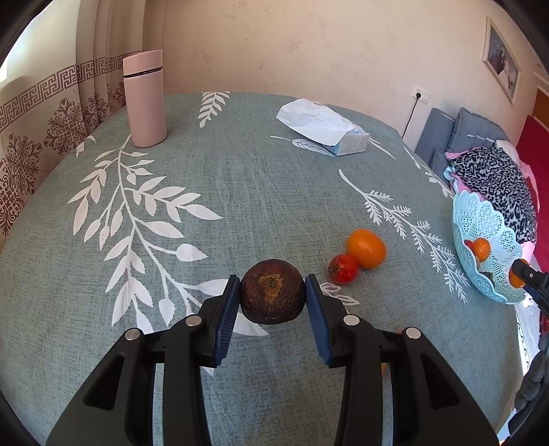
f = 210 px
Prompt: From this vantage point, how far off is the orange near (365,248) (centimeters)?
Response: ~18.4 centimeters

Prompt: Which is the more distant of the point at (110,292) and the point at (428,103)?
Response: the point at (428,103)

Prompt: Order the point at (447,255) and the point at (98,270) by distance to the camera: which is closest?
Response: the point at (98,270)

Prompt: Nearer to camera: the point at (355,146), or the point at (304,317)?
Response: the point at (304,317)

